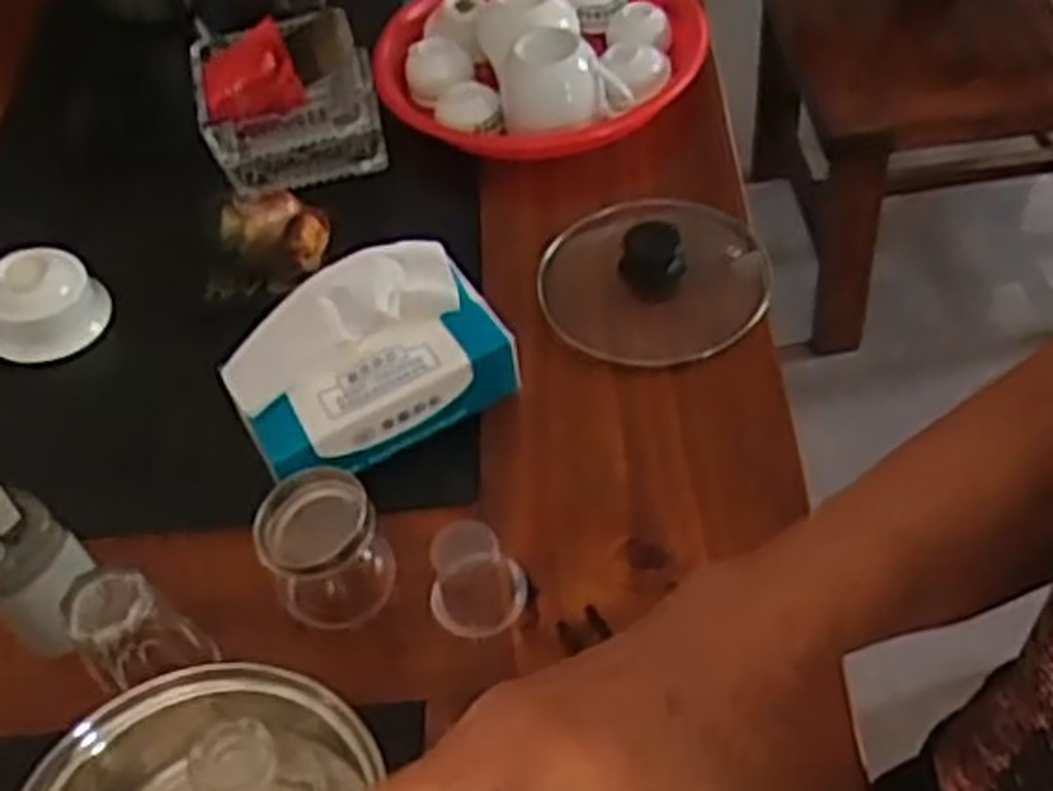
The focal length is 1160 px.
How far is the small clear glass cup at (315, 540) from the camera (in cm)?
62.3
